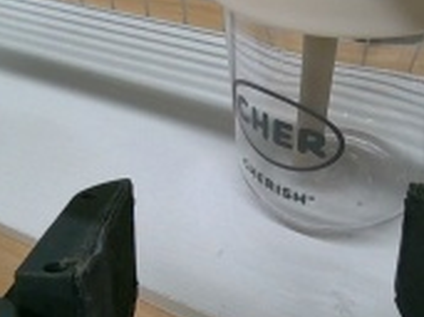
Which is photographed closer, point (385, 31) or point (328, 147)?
point (385, 31)

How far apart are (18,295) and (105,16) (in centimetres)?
27.3

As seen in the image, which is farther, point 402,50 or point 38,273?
point 402,50

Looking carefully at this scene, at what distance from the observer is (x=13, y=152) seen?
24.2 cm

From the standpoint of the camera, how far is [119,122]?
0.248 m

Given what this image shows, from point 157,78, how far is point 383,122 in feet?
0.479

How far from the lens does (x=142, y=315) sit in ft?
0.628

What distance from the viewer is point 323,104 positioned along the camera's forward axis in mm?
144

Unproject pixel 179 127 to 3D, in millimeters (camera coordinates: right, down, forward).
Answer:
(-14, -13, 241)

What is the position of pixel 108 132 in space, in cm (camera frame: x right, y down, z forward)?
(-4.6, -1.1, 24.4)

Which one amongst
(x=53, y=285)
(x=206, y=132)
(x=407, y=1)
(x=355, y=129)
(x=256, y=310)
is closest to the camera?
(x=53, y=285)

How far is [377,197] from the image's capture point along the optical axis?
0.169m

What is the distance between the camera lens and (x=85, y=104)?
261 mm

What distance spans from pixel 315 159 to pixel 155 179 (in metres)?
0.082

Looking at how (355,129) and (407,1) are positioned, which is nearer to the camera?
(407,1)

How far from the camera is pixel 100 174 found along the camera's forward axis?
22.5 cm

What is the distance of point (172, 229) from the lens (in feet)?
0.651

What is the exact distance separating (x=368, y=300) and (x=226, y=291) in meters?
0.046

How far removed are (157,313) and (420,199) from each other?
123 millimetres

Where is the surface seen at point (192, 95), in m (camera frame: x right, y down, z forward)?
(-0.009, -0.029, 0.257)

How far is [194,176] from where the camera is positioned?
0.711 feet

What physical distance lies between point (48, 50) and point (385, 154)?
209 mm

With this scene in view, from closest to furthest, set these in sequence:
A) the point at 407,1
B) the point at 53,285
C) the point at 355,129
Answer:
the point at 53,285 → the point at 407,1 → the point at 355,129
